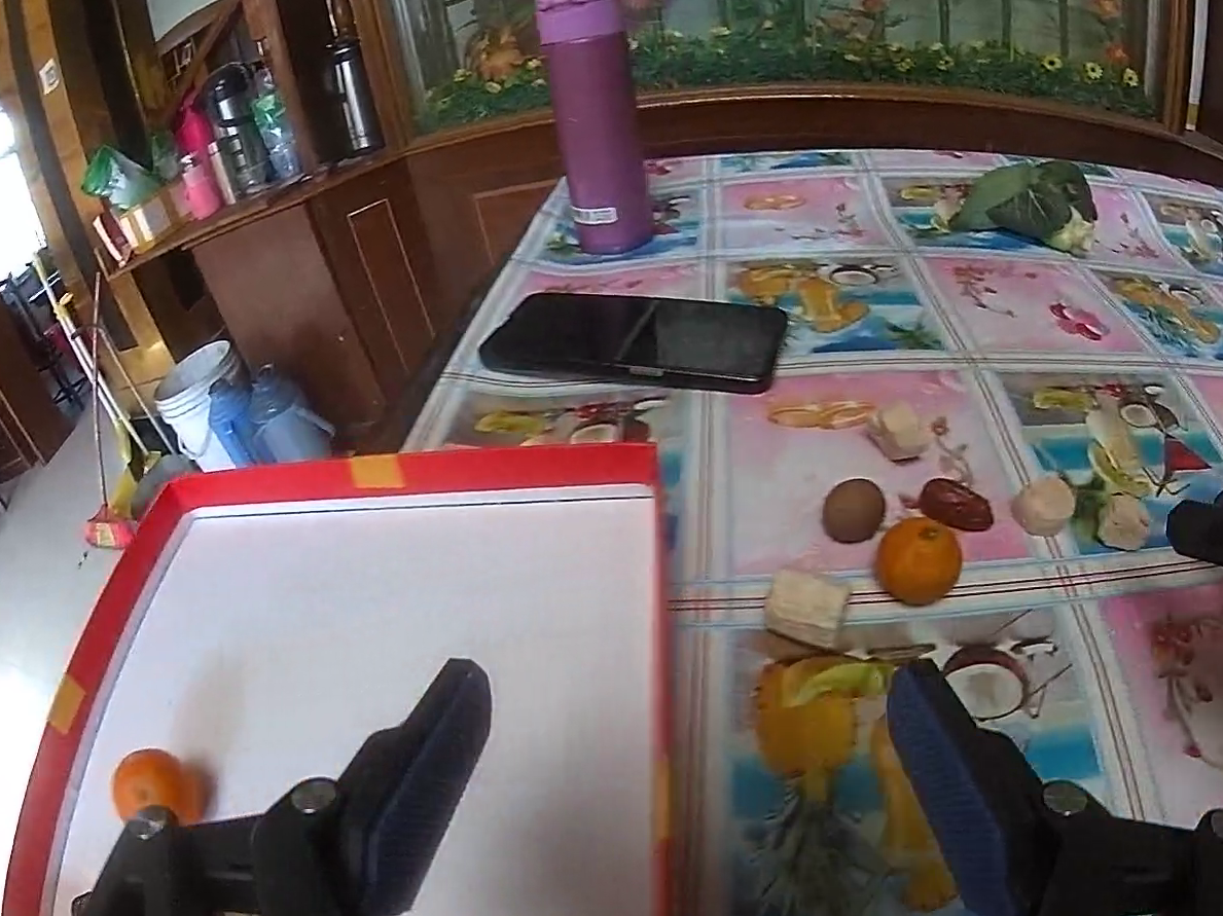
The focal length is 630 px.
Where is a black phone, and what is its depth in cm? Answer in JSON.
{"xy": [635, 339], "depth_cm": 34.1}
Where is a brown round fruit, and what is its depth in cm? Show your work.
Position in the image: (852, 507)
Opposite edges: (854, 478), (854, 544)
Apparent size = 544 − 478 = 66 px
Physical size ≈ 2.5 cm
Distance = focal length × physical size ÷ apparent size = 630 × 2.5 ÷ 66 = 23.9 cm
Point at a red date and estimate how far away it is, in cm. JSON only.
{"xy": [955, 501], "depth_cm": 23.6}
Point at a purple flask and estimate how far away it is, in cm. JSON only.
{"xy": [592, 119], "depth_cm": 39.2}
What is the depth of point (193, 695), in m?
0.192
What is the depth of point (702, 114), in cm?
108.8
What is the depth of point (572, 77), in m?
0.368
